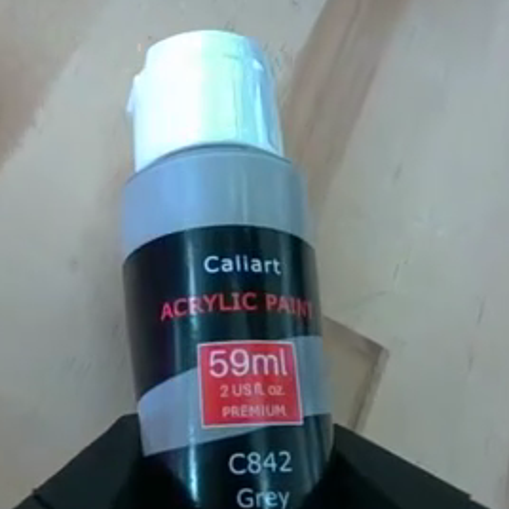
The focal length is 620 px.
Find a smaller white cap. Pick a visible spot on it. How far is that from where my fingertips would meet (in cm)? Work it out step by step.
Where the fingertips would meet: at (233, 445), depth ≈ 11.0 cm
Smaller white cap: at (202, 97), depth ≈ 9.8 cm
Forward = object depth - fingertip depth = 9.8 - 11.0 = -1.2 cm
Right of the fingertips ≈ -0.6 cm
Down from the fingertips ≈ -5.8 cm
Total distance = √(forward² + right² + down²) = √((-1.2)² + (-0.6)² + (-5.8)²) = 6.0 cm
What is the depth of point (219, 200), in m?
0.092
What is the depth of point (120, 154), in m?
0.129
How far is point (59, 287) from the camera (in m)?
0.118
